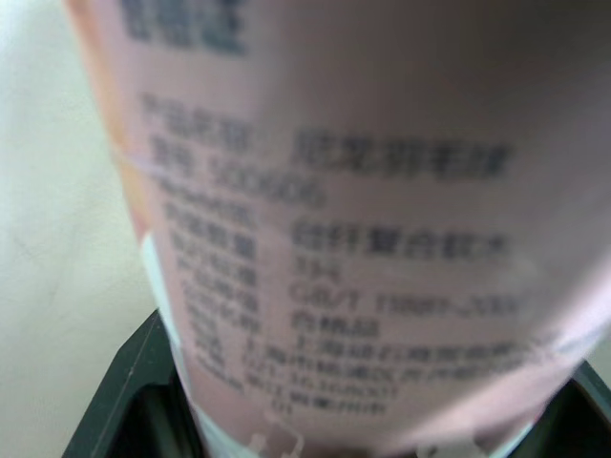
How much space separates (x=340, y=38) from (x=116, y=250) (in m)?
0.094

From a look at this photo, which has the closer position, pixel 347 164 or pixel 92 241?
pixel 347 164

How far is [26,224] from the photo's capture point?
0.108 meters

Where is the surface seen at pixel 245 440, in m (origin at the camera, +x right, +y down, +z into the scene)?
(-0.010, 0.035, 0.061)

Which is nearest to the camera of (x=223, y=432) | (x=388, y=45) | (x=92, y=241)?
(x=388, y=45)

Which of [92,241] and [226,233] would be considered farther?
[92,241]

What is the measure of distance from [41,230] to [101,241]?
0.018 meters

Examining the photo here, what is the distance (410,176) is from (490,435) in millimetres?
48

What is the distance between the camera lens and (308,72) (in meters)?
0.039

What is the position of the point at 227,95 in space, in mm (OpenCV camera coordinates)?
(-9, -15, 42)

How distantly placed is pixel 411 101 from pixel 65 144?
12.0cm

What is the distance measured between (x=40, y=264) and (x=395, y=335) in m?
0.102

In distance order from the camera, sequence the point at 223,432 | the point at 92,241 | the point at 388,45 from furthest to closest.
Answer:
the point at 92,241 > the point at 223,432 > the point at 388,45

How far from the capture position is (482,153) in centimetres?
4.0

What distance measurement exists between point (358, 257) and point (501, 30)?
2.7 cm

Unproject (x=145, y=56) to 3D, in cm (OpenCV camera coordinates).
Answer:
(-1.9, -2.0, 4.4)

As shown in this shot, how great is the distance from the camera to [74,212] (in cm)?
11.1

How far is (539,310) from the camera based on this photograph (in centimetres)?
5.0

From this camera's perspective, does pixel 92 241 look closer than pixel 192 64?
No

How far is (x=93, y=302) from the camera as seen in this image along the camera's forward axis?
0.101 metres

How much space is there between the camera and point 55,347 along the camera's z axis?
0.314 ft

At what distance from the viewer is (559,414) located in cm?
6.3

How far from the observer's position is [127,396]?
0.060 m
